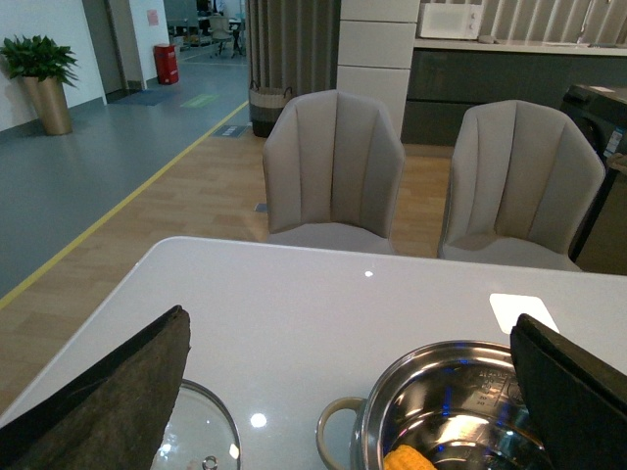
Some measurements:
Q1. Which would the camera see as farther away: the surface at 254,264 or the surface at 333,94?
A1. the surface at 333,94

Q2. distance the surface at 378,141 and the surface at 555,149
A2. 0.57m

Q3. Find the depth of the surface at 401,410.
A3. 0.37m

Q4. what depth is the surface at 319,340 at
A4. 0.60m

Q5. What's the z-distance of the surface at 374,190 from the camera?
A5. 1.39m

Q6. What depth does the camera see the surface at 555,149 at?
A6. 1.25m

